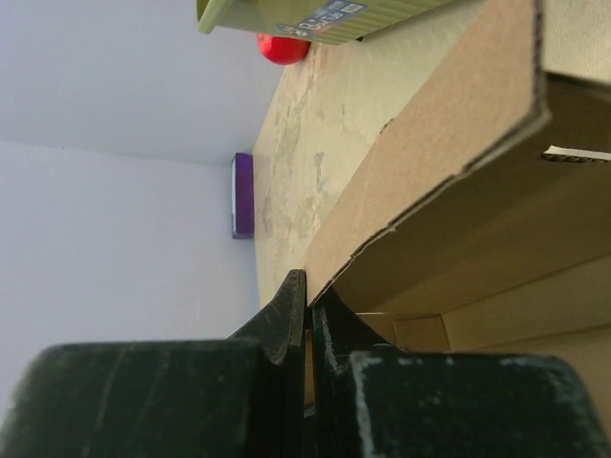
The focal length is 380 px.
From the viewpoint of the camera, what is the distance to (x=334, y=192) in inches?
17.98

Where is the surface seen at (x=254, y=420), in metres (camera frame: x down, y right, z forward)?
(0.019, -0.006, 0.038)

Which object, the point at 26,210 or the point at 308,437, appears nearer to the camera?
the point at 308,437

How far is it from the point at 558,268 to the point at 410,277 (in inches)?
3.27

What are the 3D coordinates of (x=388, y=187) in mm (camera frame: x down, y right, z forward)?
(-10, 15, 78)

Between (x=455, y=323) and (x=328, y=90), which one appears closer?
(x=455, y=323)

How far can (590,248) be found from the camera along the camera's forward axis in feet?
0.535

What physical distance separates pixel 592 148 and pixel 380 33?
0.333 metres

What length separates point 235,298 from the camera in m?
0.787

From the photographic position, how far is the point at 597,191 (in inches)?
4.44

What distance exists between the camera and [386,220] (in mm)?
75

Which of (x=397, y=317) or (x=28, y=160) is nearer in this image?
(x=397, y=317)

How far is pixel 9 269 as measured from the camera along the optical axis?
657 mm

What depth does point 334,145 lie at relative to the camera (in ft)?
1.502

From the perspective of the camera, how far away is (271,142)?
2.340 feet

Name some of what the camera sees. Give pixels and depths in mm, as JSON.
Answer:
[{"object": "box", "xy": [449, 162], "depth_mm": 57}]

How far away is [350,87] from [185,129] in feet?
1.523

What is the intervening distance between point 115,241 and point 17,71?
1.062 feet
